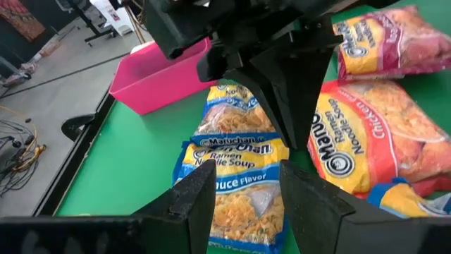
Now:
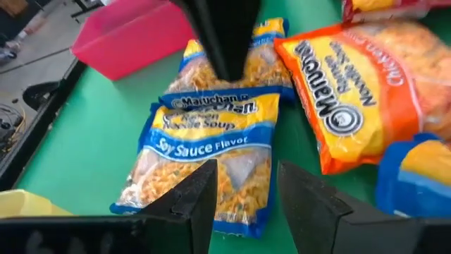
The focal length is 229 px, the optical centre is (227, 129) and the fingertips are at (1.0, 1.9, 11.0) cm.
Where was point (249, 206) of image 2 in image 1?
[269, 231]
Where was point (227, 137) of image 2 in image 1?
[250, 174]
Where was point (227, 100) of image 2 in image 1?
[247, 141]
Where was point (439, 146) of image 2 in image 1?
[407, 188]
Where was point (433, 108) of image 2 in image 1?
[405, 158]
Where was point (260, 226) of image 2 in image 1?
[278, 247]
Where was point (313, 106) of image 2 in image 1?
[317, 151]
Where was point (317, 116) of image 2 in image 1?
[320, 160]
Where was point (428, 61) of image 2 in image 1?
[403, 119]
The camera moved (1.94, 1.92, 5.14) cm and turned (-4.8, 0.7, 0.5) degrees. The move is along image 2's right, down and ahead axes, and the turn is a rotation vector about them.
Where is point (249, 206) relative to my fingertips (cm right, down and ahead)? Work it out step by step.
In image 1: (269, 231)
Lens distortion: small
With the camera's turn undone = (269, 231) rotated by (4.8, -0.7, -0.5) degrees = (266, 208)
Shift in x = 266 - 249 = 17 px
Pixels from centre = 266 - 227 = 39 px
Depth = (focal length × move right - pixels from centre × move ahead) / shift = (229 × 1.94 - 39 × 5.14) / 17 = (444.26 - 200.46) / 17 = 243.8 / 17 = 14.3 cm
Right of the camera = (x - centre x) × depth / focal length = (249 - 227) × 14.3 / 229 = 1.4 cm
Down from the camera = (y - centre y) × depth / focal length = (206 - 129) × 14.3 / 229 = 4.8 cm
Offset = (right, down, depth) - fingertips = (1.4, 4.8, 14.3) - (1.0, 1.9, 11.0) = (0.4, 2.9, 3.3) cm
Would the fingertips close on that exact spot? no
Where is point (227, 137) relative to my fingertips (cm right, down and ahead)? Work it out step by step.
In image 1: (250, 174)
Lens distortion: small
With the camera's turn undone = (250, 174) rotated by (4.8, -0.7, -0.5) degrees = (247, 154)
Shift in x = 247 - 227 = 20 px
Pixels from centre = 247 - 227 = 20 px
Depth = (focal length × move right - pixels from centre × move ahead) / shift = (229 × 1.94 - 20 × 5.14) / 20 = (444.26 - 102.8) / 20 = 341.46 / 20 = 17.1 cm
Right of the camera = (x - centre x) × depth / focal length = (227 - 227) × 17.1 / 229 = 0.0 cm
Down from the camera = (y - centre y) × depth / focal length = (137 - 129) × 17.1 / 229 = 0.6 cm
Offset = (right, down, depth) - fingertips = (0.0, 0.6, 17.1) - (1.0, 1.9, 11.0) = (-1.0, -1.3, 6.1) cm
Would the fingertips close on that exact spot? no
